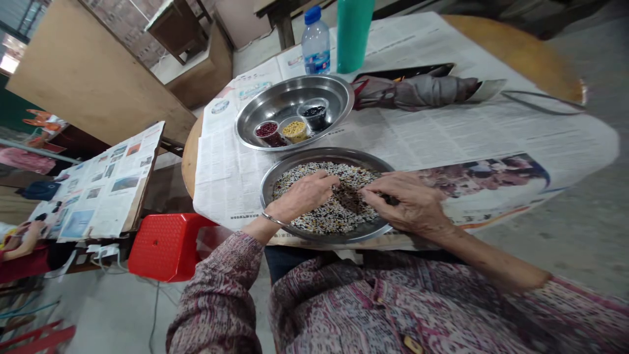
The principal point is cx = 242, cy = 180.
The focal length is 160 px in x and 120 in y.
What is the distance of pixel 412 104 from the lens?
30.7cm

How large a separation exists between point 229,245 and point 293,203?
0.462ft

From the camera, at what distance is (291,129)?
36.7cm

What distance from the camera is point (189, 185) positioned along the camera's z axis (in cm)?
55.7

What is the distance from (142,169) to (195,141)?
0.478 meters

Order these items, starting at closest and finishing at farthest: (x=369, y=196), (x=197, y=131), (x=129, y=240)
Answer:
(x=369, y=196) < (x=197, y=131) < (x=129, y=240)

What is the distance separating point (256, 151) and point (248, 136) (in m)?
0.065

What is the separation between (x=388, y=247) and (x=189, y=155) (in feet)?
2.132

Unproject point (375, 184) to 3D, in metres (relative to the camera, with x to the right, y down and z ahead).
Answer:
(0.209, 0.008, 0.247)

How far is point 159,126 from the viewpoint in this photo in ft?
3.382

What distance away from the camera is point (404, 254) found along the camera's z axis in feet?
0.956

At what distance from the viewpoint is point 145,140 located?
3.459 feet

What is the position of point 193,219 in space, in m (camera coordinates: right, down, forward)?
(-0.193, 0.200, 0.609)

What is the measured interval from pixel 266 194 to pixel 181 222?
423 mm

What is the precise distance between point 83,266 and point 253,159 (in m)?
2.185

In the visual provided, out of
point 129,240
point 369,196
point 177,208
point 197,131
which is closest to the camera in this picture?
point 369,196

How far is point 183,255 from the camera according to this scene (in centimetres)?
55.7

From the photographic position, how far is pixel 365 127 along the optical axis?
0.347 m

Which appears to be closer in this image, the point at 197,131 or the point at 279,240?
the point at 279,240

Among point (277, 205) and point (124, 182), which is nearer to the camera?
point (277, 205)

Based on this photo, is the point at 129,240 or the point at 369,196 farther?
the point at 129,240

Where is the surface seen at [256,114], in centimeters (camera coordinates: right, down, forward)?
(4.1, -25.6, 46.0)

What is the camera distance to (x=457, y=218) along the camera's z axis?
247 mm
